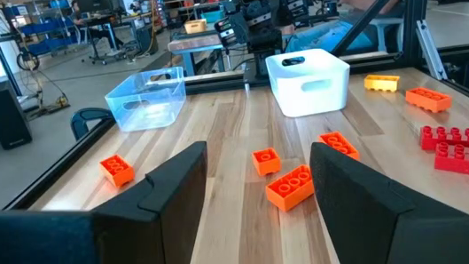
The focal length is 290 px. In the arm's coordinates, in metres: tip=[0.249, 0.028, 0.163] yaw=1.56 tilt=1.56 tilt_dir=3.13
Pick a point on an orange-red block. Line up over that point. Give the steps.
Orange-red block: pixel (116, 169)
Spot straight below the gripper: below the picture
Offset right in the picture ~ -0.228 m
Offset up in the picture ~ 0.285 m
Picture right, in the arm's axes = (cos(yaw), sin(yaw)) = (cos(1.56), sin(1.56)) = (0.011, 1.000)
Picture up, in the arm's axes = (-sin(yaw), cos(yaw)) = (-1.000, 0.011)
Move = offset right * picture right + offset up * picture up = -0.228 * (0.011, 1.000) + 0.285 * (-1.000, 0.011) = (-0.288, -0.225) m
Goal = tip + move = (0.249, 0.028) + (-0.288, -0.225) = (-0.039, -0.197) m
Length of the move = sqrt((-0.288)**2 + (-0.225)**2) = 0.365 m
Lined up already (within 0.02 m)? 0.365 >= 0.02, so no
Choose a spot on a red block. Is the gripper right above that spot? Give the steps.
Red block: pixel (455, 160)
Spot straight below the gripper: below the picture
Offset right in the picture ~ 0.232 m
Offset up in the picture ~ 0.209 m
Picture right, in the arm's axes = (cos(yaw), sin(yaw)) = (cos(1.56), sin(1.56)) = (0.011, 1.000)
Picture up, in the arm's axes = (-sin(yaw), cos(yaw)) = (-1.000, 0.011)
Move = offset right * picture right + offset up * picture up = 0.232 * (0.011, 1.000) + 0.209 * (-1.000, 0.011) = (-0.206, 0.234) m
Goal = tip + move = (0.249, 0.028) + (-0.206, 0.234) = (0.043, 0.262) m
Length of the move = sqrt((-0.206)**2 + 0.234**2) = 0.312 m
Lined up (within 0.02 m)? 0.312 >= 0.02, so no
